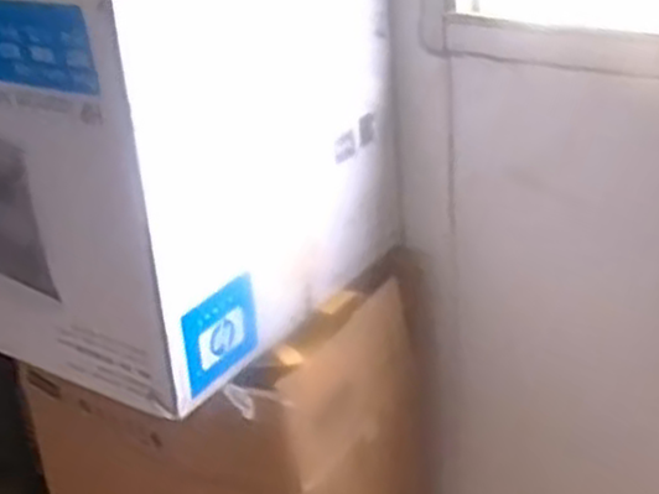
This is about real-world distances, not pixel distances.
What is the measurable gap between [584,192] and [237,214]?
1.206 ft

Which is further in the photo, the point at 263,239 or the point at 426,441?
the point at 426,441

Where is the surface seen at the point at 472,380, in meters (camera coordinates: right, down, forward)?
(0.163, 0.153, 1.077)

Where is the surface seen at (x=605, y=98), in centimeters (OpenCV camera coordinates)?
(26.7, -14.4, 90.6)

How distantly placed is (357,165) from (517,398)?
1.060 feet

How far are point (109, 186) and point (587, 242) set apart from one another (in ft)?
1.653

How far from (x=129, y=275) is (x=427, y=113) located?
40.8 cm

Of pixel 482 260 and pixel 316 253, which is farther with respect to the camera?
pixel 482 260

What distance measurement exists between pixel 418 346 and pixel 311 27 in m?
0.430

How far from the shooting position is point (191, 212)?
0.758 metres

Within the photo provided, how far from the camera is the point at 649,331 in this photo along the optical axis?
0.960 m

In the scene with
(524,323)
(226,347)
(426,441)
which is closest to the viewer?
(226,347)

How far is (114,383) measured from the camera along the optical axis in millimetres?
834

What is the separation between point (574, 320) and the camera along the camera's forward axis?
999 mm

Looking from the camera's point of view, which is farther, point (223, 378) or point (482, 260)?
point (482, 260)

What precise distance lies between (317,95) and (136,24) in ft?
0.838

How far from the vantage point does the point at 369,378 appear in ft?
2.998

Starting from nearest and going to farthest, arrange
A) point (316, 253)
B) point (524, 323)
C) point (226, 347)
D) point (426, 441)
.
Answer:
point (226, 347), point (316, 253), point (524, 323), point (426, 441)

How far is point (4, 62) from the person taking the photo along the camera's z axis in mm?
724

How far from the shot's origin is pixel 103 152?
27.90 inches

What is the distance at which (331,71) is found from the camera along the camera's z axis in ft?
2.940

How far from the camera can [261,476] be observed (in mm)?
1243

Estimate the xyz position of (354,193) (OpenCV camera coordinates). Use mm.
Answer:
(26, -56, 967)
